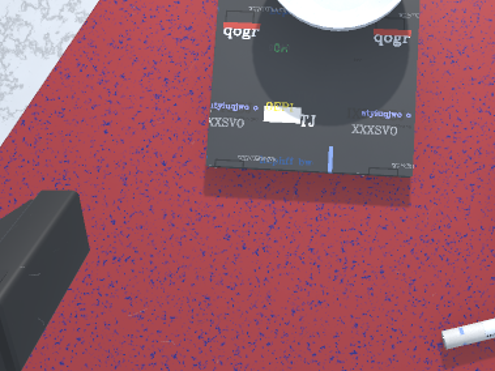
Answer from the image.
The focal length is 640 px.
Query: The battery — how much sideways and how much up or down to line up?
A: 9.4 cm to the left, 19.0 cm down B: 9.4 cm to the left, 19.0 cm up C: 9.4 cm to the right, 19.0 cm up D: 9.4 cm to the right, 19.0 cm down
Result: D
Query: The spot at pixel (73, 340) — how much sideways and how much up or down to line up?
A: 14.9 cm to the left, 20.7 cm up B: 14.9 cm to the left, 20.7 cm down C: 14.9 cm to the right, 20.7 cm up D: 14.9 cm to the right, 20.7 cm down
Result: B
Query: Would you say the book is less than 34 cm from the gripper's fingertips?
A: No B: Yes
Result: B
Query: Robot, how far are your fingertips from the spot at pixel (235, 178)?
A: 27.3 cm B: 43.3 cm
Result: A
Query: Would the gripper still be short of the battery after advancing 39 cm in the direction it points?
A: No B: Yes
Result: A
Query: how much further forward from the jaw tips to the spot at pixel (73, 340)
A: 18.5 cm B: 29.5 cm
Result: A
